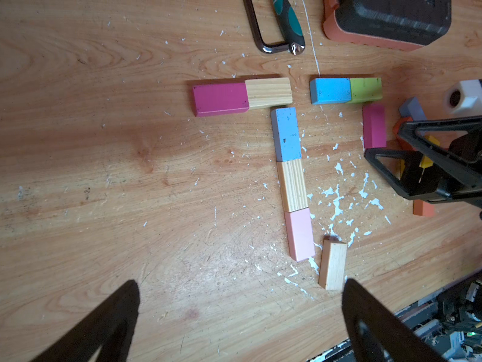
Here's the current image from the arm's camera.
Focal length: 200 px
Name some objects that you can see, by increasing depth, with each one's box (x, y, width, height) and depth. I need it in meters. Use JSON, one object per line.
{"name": "pink wooden block", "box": [193, 82, 56, 35], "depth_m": 0.220}
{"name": "natural wooden block", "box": [245, 77, 48, 32], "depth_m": 0.239}
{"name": "blue wooden block", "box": [271, 107, 30, 55], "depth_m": 0.249}
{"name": "natural wooden block", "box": [277, 159, 31, 53], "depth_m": 0.253}
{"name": "pink wooden block", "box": [284, 208, 31, 54], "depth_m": 0.256}
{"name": "black and orange case", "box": [323, 0, 128, 51], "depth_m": 0.265}
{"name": "blue wooden block", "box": [310, 78, 42, 27], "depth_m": 0.270}
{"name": "natural wooden block", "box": [318, 240, 30, 51], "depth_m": 0.273}
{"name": "green wooden block", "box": [347, 78, 36, 25], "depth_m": 0.292}
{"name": "pink wooden block", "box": [363, 103, 24, 46], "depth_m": 0.301}
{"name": "blue wooden block", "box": [399, 97, 28, 24], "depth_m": 0.326}

